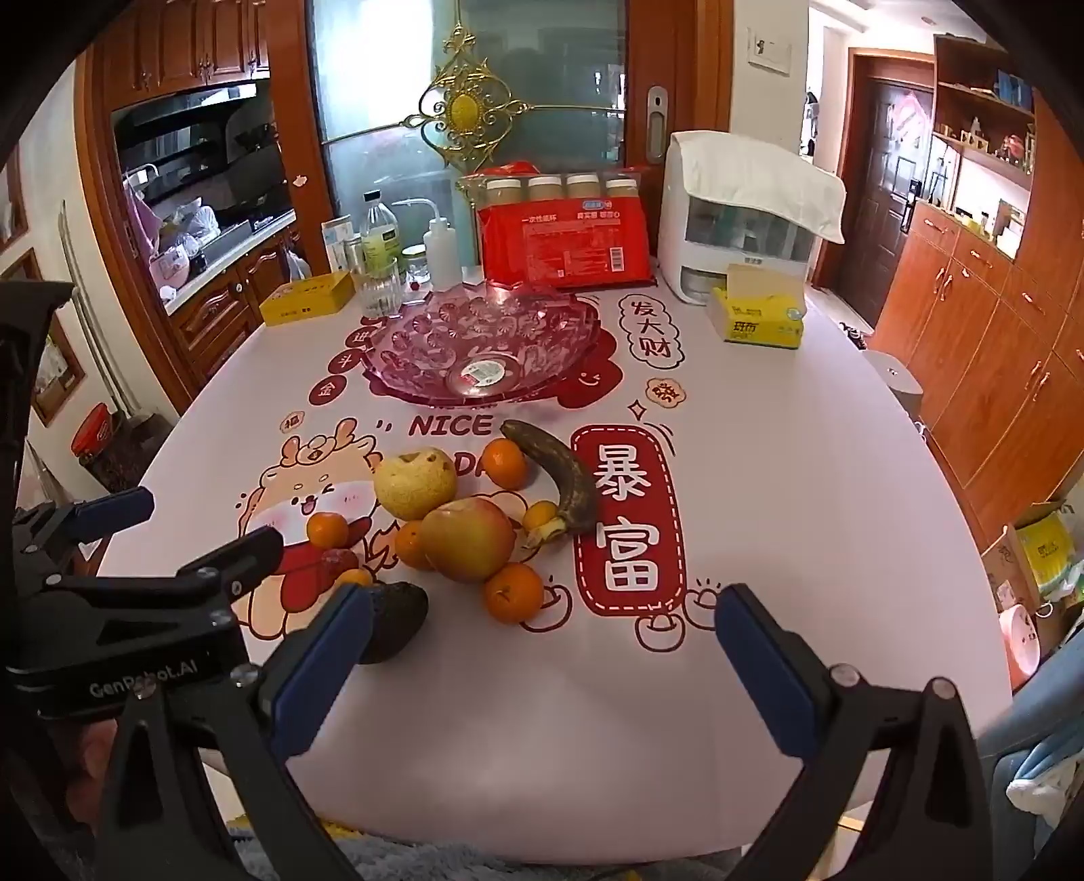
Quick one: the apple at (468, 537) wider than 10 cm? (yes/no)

No.

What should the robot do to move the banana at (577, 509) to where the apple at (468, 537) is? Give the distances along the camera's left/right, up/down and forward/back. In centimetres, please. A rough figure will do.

8 cm left, 1 cm down and 5 cm back.

